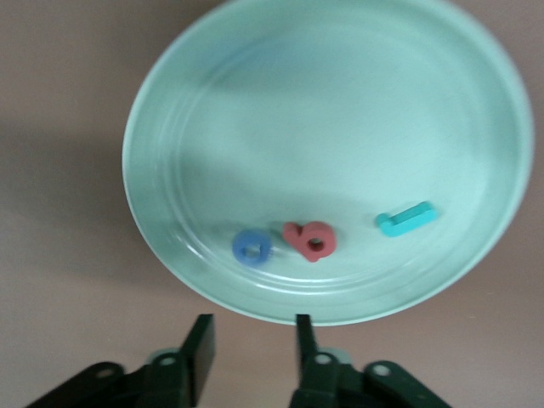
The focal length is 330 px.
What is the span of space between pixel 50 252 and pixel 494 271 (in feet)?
1.03

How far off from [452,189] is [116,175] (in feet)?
0.63

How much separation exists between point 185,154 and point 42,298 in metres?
0.20

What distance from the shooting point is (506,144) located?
0.494ft

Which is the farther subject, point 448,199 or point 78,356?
point 78,356

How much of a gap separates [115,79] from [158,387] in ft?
0.46

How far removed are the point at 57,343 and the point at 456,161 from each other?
1.180 ft

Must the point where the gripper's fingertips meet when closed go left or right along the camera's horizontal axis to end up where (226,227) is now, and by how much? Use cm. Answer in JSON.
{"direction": "left", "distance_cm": 2.0}

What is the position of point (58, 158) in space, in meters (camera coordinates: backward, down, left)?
(-0.189, -0.029, 0.126)

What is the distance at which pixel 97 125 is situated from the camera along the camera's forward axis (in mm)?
177

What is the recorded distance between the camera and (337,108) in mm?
161

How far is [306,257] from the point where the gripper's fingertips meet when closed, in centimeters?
6.2

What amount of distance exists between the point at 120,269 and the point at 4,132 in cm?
11.2

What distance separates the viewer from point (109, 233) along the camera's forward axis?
0.729ft

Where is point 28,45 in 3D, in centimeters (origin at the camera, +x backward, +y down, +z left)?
(-15.4, -7.7, 11.6)

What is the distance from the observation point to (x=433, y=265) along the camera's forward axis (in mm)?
201

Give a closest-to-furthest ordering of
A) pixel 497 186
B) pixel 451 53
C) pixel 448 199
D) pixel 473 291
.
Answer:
pixel 451 53 → pixel 497 186 → pixel 448 199 → pixel 473 291

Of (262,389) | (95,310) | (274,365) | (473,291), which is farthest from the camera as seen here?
(262,389)

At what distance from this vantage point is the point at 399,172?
18.1 cm

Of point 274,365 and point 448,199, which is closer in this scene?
point 448,199

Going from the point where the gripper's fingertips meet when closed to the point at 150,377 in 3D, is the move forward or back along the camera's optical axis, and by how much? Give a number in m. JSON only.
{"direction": "back", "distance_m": 0.059}

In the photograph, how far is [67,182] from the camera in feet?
0.65

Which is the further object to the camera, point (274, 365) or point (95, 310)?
point (274, 365)

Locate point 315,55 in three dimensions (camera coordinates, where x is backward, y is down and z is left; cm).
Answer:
(-14.6, -6.7, -1.8)

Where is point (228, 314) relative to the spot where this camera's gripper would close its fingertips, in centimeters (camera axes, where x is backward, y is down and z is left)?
(-10.4, 2.5, 2.8)

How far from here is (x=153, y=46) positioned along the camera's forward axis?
0.501ft

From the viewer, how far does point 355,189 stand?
18.9cm
